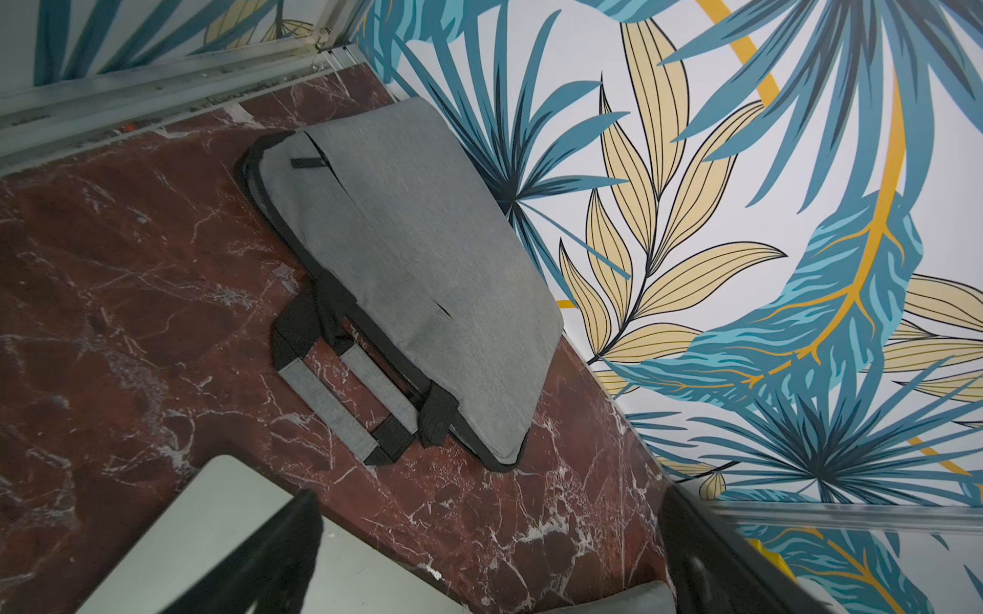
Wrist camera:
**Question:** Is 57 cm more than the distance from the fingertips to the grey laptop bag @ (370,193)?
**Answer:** yes

